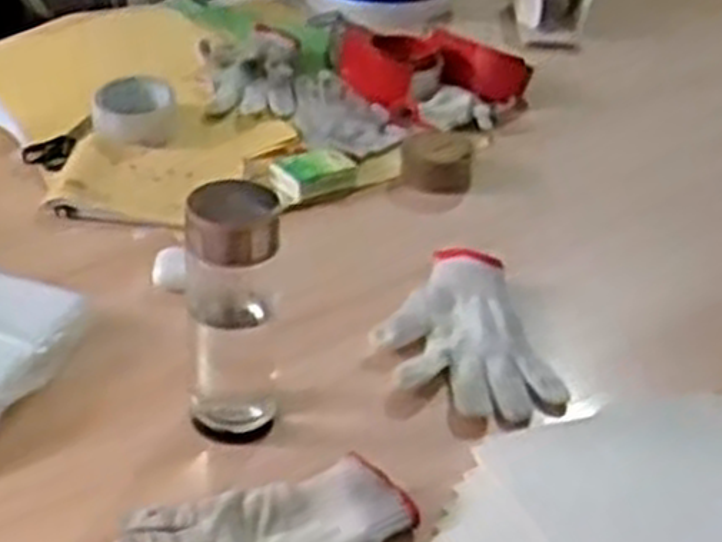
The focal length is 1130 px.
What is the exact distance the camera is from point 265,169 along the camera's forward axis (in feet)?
3.66

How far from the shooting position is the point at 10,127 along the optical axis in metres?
1.16

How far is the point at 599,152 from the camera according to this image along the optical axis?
1.46m

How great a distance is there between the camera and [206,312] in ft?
2.60

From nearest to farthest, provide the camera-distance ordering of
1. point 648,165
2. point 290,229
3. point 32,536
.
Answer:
point 32,536 → point 290,229 → point 648,165

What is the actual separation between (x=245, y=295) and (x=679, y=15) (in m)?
0.75

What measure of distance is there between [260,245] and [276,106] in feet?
1.65

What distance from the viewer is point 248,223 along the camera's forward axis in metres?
0.74

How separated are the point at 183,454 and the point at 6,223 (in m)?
0.38

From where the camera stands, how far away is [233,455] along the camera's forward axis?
812mm

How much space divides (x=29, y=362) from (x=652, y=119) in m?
0.84

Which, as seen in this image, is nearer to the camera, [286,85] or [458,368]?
[458,368]

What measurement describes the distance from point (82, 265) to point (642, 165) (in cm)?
74.9

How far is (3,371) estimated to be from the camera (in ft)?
2.69

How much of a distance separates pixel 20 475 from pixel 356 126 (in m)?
0.60

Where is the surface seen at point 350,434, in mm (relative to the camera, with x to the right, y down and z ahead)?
(-8, 119, 833)

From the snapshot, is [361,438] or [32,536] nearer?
[32,536]

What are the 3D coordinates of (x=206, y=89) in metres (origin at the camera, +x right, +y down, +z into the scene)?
(-0.168, -0.197, 1.223)

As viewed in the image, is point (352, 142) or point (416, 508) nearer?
point (416, 508)

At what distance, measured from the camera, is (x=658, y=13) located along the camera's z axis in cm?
132.4

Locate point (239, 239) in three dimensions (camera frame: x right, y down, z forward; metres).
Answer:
(-0.080, -0.021, 0.742)

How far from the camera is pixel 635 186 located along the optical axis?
1470 mm

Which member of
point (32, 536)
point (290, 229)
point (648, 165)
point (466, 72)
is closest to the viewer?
point (32, 536)
